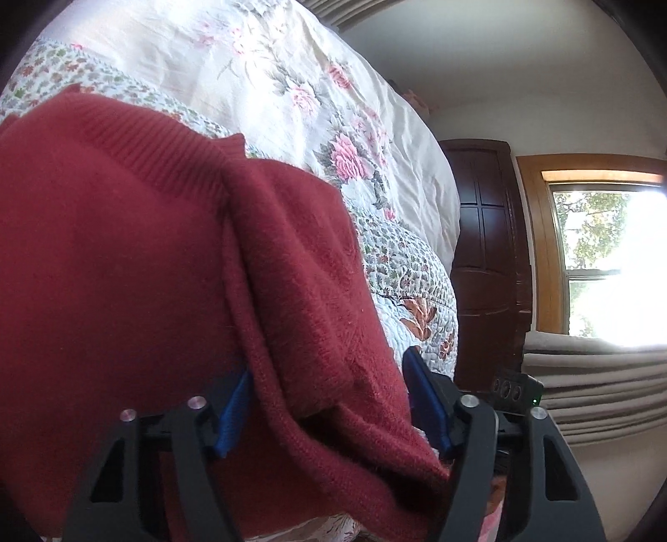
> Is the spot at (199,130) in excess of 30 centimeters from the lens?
nope
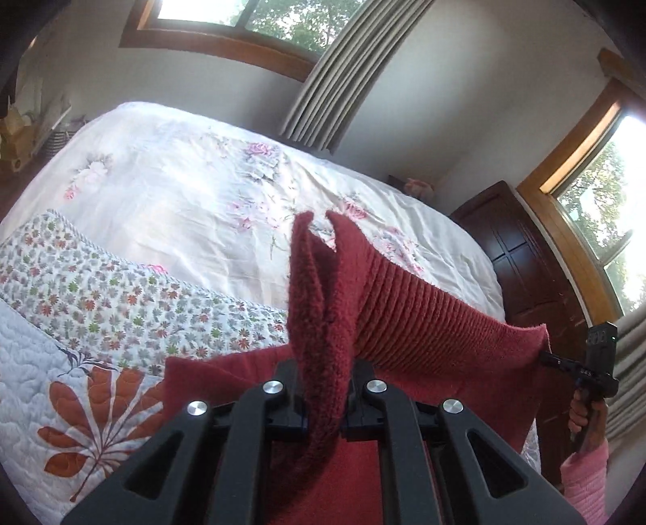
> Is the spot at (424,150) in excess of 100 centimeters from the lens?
yep
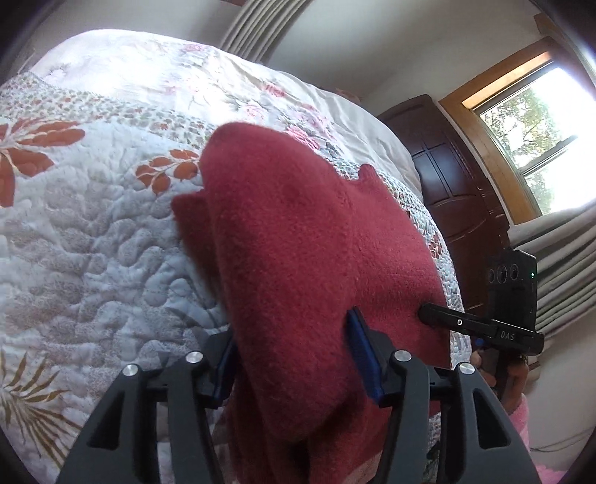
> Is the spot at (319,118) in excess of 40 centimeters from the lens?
yep
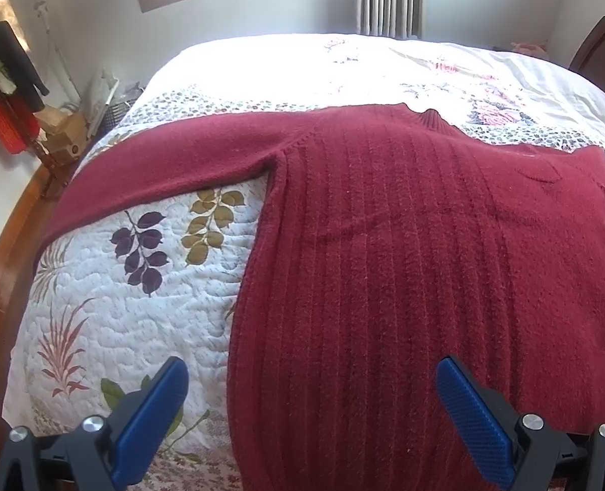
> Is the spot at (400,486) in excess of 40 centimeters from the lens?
nope
